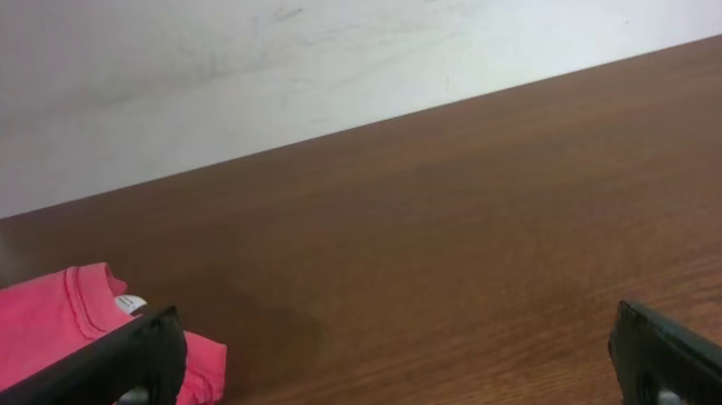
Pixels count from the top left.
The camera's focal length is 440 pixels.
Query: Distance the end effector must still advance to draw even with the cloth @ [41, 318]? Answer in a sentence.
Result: Along the gripper's pointing direction, the cloth @ [41, 318] lies ahead of the fingertips by 0.133 meters.
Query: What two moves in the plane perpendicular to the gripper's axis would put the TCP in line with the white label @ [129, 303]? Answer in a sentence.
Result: The sideways and vertical offset from the gripper's axis to the white label @ [129, 303] is 0.176 meters left and 0.130 meters down.
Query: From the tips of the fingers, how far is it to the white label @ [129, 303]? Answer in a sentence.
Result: The white label @ [129, 303] sits 0.263 meters from the gripper's fingertips.
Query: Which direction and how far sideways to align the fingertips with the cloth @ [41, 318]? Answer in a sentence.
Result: To line the gripper up with the cloth @ [41, 318], it needs to move 0.224 meters left.
